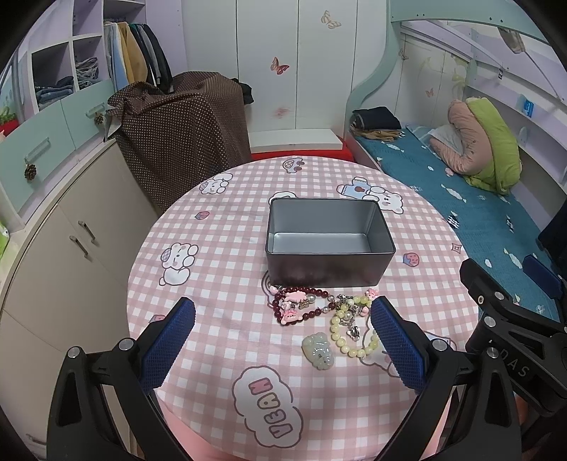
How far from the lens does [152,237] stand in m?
0.340

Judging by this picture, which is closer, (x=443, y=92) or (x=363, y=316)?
(x=363, y=316)

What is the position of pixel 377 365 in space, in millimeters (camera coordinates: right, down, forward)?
(103, 141, 198)

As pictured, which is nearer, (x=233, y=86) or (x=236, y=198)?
(x=236, y=198)

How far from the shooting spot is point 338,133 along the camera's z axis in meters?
1.558

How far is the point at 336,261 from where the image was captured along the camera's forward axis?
0.756 feet

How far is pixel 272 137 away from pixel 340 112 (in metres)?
0.559

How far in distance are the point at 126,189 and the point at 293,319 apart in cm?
97.8

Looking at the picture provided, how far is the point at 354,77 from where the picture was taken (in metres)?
1.211

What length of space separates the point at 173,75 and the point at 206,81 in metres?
0.584

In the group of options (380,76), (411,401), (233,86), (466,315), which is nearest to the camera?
(411,401)

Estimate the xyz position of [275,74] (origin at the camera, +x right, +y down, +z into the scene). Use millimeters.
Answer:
(-62, -1116, 1193)

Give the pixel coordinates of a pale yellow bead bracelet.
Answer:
(349, 331)

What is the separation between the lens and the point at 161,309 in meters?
0.248

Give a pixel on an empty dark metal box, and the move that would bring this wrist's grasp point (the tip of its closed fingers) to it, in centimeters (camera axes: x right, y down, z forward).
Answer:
(329,244), offset (6.5, -2.5, 18.6)

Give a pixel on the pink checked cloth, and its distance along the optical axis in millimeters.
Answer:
(220, 248), 321 millimeters

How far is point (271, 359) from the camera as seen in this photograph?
0.694 feet

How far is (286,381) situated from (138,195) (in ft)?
3.533

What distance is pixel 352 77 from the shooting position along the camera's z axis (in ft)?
3.969

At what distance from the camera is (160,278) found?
0.927 ft

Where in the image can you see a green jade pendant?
(319, 350)
